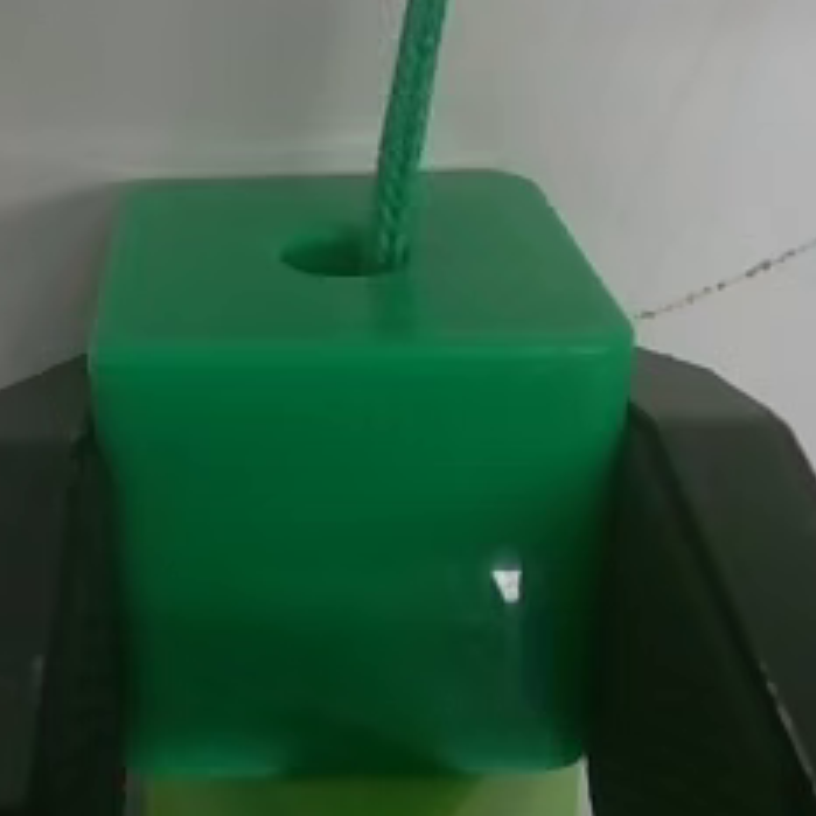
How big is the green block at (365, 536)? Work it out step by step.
Real size ≈ 3.6 cm
Edge pixels: (359, 181), (369, 773)
Size in the image = √((369 - 359)² + (773 - 181)²) = 592 px
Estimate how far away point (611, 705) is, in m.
0.076
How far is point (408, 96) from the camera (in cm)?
8.5
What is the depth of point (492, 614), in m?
0.077
